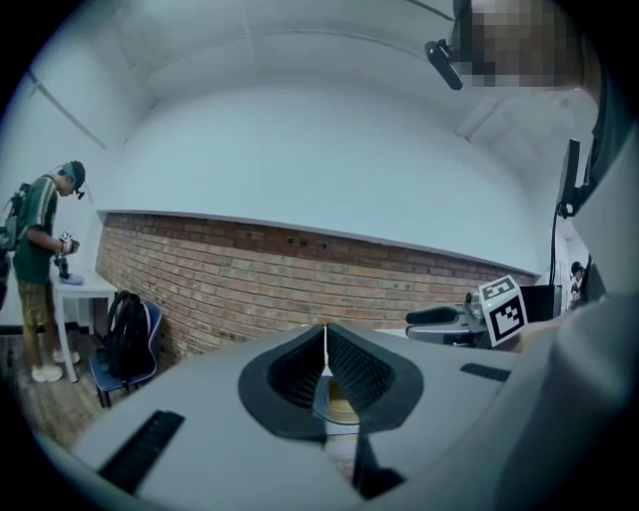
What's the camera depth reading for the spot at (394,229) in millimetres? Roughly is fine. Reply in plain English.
Looking through the camera, the spot at (394,229) is about 761 mm away.
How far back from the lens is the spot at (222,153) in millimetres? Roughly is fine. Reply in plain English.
The spot at (222,153) appears at a camera distance of 758 mm.
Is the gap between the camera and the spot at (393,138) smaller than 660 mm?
no
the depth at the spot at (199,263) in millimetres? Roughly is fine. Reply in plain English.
The spot at (199,263) sits 774 mm from the camera.
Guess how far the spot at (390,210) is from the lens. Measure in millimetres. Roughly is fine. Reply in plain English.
The range from the camera to the spot at (390,210) is 778 mm.
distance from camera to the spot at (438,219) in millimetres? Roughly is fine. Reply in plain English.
The distance between the lens and the spot at (438,219) is 803 mm.
